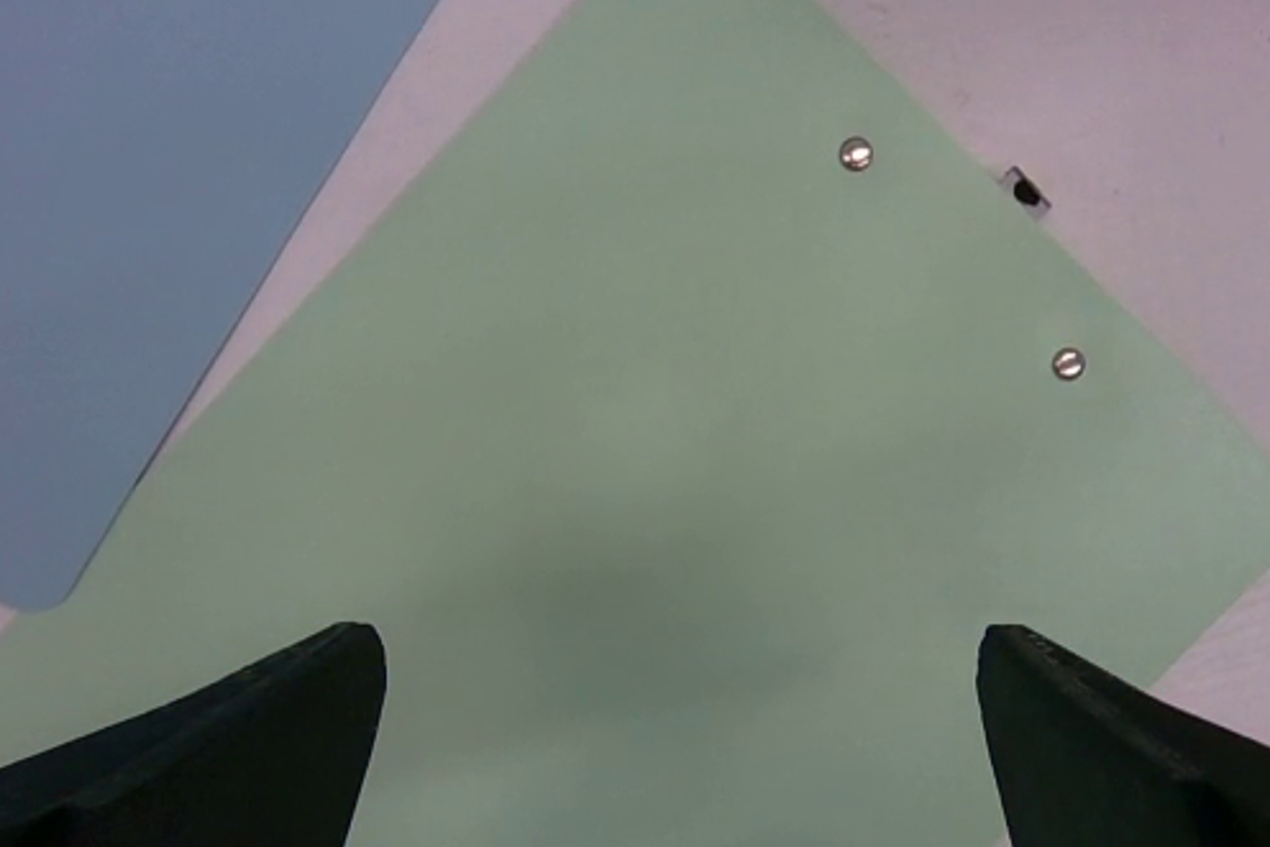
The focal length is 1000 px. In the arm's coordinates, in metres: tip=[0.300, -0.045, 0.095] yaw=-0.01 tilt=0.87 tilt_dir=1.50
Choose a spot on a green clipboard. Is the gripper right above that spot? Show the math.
Green clipboard: at (659, 418)
Spot straight below the gripper: (666, 592)
Offset right in the image ≈ -0.001 m
Offset up in the image ≈ 0.044 m
Image right, in the arm's axes = (cos(yaw), sin(yaw)) = (cos(-0.01), sin(-0.01)) = (1.000, -0.010)
Image up, in the arm's axes = (-sin(yaw), cos(yaw)) = (0.010, 1.000)
Move = offset right · image right + offset up · image up = -0.001 · (1.000, -0.010) + 0.044 · (0.010, 1.000) = (-0.001, 0.044) m
Target = tip + move = (0.300, -0.045) + (-0.001, 0.044) = (0.299, -0.001) m
Distance to move = √((-0.001)² + 0.044²) = 0.044 m
Lined up (within 0.02 m)? 0.044 ≥ 0.02, so no
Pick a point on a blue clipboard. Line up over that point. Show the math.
Blue clipboard: at (121, 190)
Spot straight below the gripper: (666, 592)
Offset right in the image ≈ -0.129 m
Offset up in the image ≈ 0.098 m
Image right, in the arm's axes = (cos(yaw), sin(yaw)) = (cos(-0.01), sin(-0.01)) = (1.000, -0.010)
Image up, in the arm's axes = (-sin(yaw), cos(yaw)) = (0.010, 1.000)
Move = offset right · image right + offset up · image up = -0.129 · (1.000, -0.010) + 0.098 · (0.010, 1.000) = (-0.128, 0.099) m
Target = tip + move = (0.300, -0.045) + (-0.128, 0.099) = (0.172, 0.054) m
Distance to move = √((-0.128)² + 0.099²) = 0.162 m
Already lined up (within 0.02 m)? 0.162 ≥ 0.02, so no
